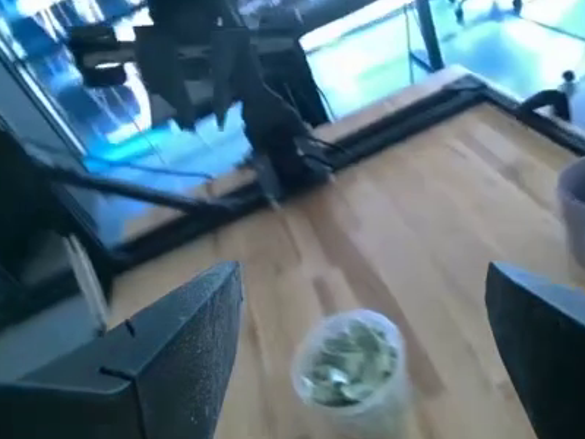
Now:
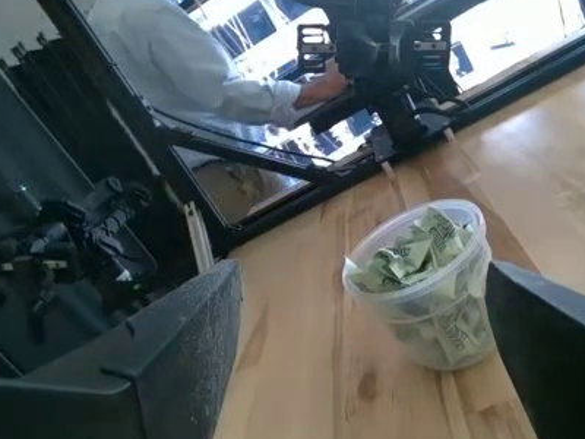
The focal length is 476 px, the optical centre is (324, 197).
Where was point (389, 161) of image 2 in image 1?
[277, 200]
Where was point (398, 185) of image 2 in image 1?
[287, 225]
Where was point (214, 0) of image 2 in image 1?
out of view
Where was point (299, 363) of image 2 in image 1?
[233, 428]
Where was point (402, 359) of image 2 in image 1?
[332, 430]
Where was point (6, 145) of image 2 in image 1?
out of view
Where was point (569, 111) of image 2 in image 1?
[431, 178]
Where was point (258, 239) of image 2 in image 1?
[144, 266]
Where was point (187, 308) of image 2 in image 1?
on the gripper
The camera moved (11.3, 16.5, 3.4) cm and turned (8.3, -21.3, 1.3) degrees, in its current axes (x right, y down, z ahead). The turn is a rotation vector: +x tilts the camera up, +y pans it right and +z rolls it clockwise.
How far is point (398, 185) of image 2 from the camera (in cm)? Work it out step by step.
Same point in image 1: (287, 225)
Lens distortion: small
With the camera's turn undone = (287, 225) rotated by (-8.3, 21.3, -1.3) degrees = (471, 298)
Parallax in y = 298 - 185 = 113 px
Pixels from centre = 298 - 197 = 101 px
Depth = (focal length × move down - pixels from centre × move ahead) / parallax = (476 × 16.5 - 101 × 3.4) / 113 = (7854 - 343.4) / 113 = 7510.6 / 113 = 66.5 cm
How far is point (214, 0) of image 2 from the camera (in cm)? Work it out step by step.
Same point in image 1: out of view, so can't triangulate
Depth ≈ 259.5 cm
